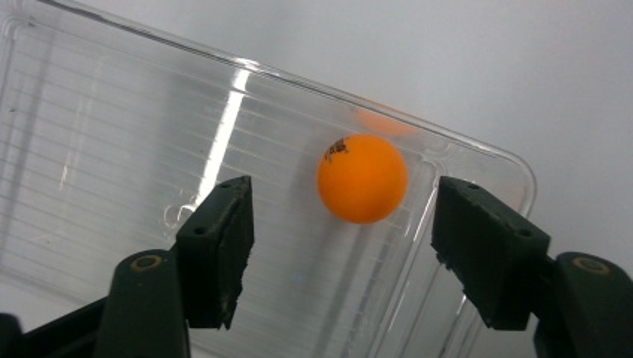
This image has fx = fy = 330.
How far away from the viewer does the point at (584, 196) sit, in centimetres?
16.7 cm
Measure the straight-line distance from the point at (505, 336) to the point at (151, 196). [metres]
0.214 m
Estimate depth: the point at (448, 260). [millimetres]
93 mm
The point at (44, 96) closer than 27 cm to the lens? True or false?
true
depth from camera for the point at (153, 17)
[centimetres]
17.7 cm
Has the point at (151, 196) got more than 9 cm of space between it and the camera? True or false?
true
